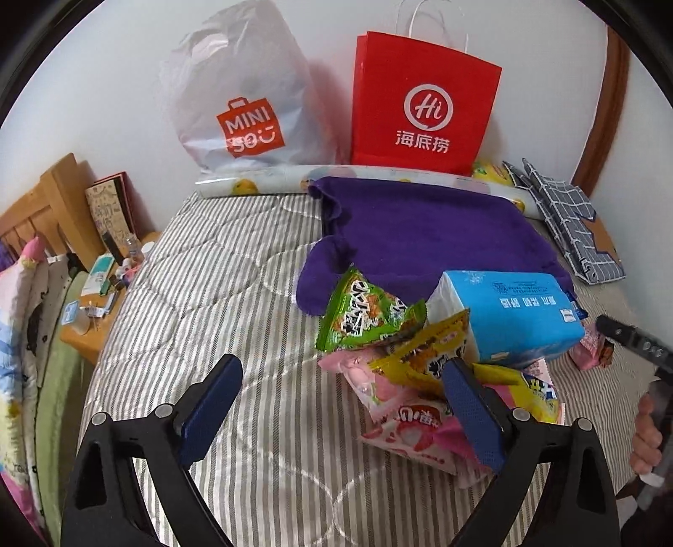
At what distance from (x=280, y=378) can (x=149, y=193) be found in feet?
2.084

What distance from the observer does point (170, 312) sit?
0.226 m

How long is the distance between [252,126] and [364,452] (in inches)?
16.48

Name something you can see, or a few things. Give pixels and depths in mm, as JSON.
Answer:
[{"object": "striped mattress", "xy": [235, 269], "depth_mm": 272}, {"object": "red paper bag", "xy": [425, 101], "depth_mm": 322}, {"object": "snack packets", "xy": [404, 379], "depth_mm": 156}, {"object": "white plastic bag", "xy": [239, 93], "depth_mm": 264}]

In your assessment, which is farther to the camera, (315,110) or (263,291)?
(315,110)

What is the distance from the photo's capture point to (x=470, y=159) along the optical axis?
1.283 feet

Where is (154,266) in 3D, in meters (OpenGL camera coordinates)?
(-0.241, 0.024, -0.269)

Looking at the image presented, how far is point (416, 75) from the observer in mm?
288

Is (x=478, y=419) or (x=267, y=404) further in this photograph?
(x=267, y=404)

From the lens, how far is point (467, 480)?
13.0 cm

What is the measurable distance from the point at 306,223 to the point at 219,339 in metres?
0.192

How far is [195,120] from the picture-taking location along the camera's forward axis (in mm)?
293

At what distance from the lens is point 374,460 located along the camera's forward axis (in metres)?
0.154

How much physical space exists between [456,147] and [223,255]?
0.410 m

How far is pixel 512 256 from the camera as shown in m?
0.318

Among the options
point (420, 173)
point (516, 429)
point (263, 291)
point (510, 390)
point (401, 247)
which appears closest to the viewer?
point (516, 429)

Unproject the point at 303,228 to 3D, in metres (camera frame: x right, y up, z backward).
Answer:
(-0.049, 0.074, -0.328)

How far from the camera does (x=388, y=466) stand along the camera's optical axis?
0.495ft
